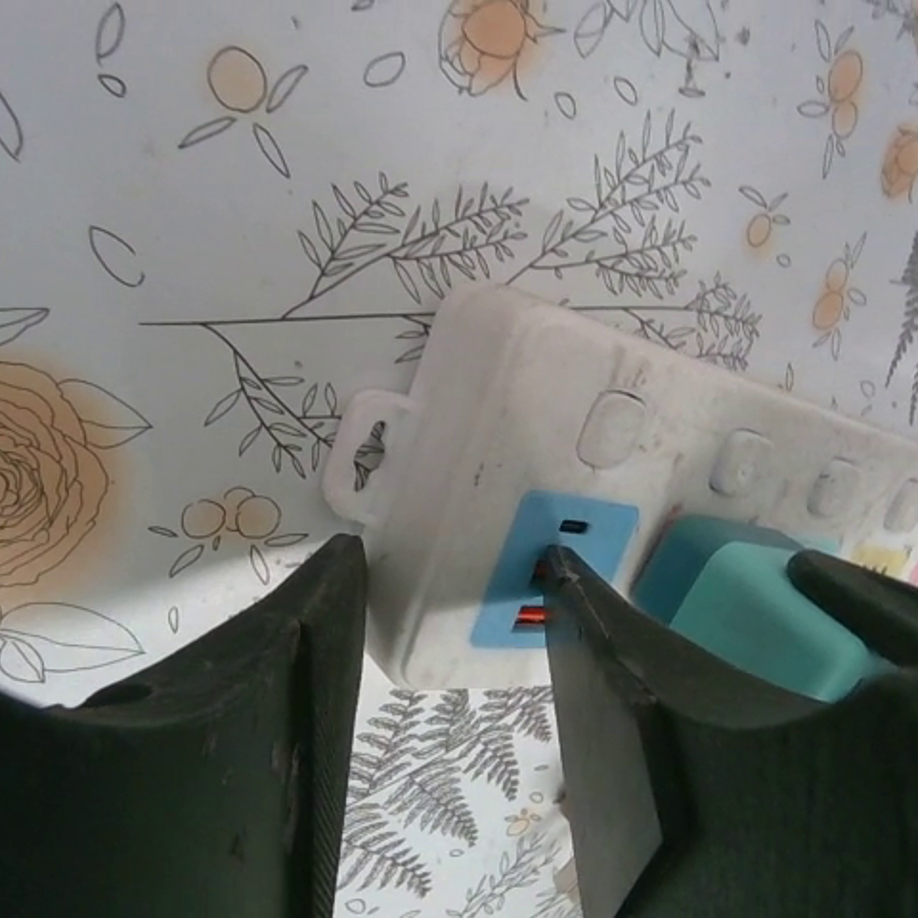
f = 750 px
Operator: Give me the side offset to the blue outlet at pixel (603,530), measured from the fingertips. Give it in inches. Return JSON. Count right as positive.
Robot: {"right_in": 1.2}
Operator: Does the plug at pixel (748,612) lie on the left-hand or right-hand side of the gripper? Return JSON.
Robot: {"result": "right"}
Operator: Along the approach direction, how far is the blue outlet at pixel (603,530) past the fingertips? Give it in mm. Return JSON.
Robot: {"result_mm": 6}
